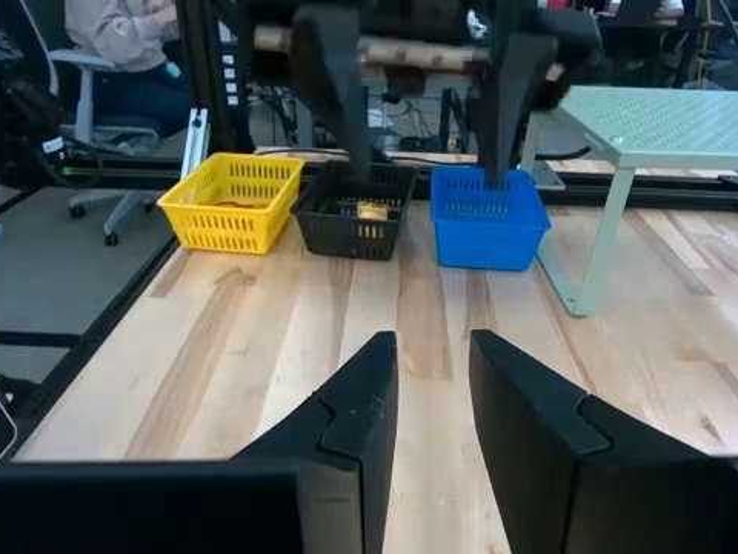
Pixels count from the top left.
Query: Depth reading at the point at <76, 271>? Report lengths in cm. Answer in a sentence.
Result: Relative to the camera, the point at <76, 271> sits at a depth of 206.8 cm.
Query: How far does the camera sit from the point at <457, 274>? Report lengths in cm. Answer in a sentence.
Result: The camera is separated from the point at <457, 274> by 49.2 cm.
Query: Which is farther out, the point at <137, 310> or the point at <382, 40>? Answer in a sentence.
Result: Of the two, the point at <137, 310> and the point at <382, 40>, the farther is the point at <137, 310>.
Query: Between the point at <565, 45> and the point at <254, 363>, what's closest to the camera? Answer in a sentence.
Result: Of the point at <565, 45> and the point at <254, 363>, the camera is closer to the point at <565, 45>.
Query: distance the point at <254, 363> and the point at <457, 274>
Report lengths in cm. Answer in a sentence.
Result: The Euclidean distance from the point at <254, 363> to the point at <457, 274> measures 21.5 cm.
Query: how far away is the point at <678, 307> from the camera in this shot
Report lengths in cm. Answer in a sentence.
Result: The distance between the lens and the point at <678, 307> is 44.6 cm.
